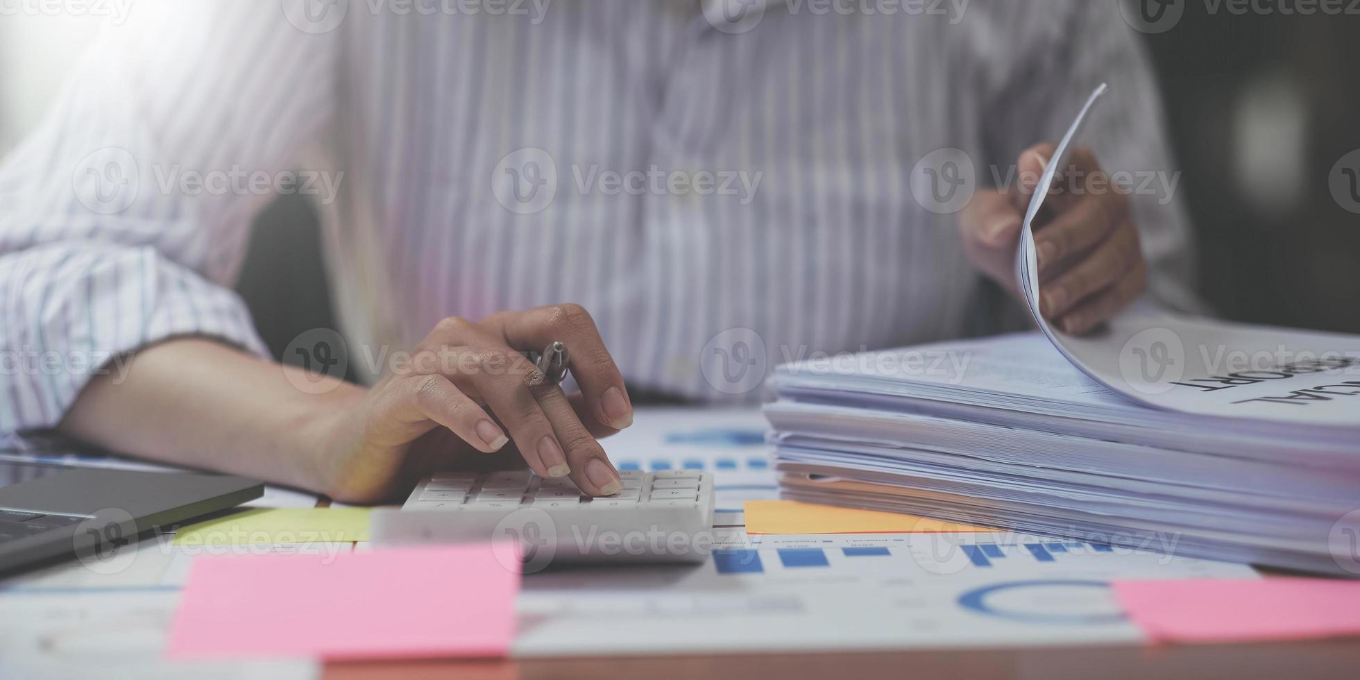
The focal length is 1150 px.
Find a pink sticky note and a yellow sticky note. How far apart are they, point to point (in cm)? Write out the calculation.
Pink sticky note: at (351, 603), depth ≈ 31.9 cm
Yellow sticky note: at (841, 520), depth ≈ 40.7 cm
Offset in the image plane ≈ 14.8 cm
Depth offset = 40.7 − 31.9 = 8.8 cm
Distance = √(offset in the image plane² + depth offset²) = √(14.8² + 8.8²) = 17.2 cm
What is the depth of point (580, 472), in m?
0.382
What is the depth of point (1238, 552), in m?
0.355
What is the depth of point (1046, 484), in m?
0.383
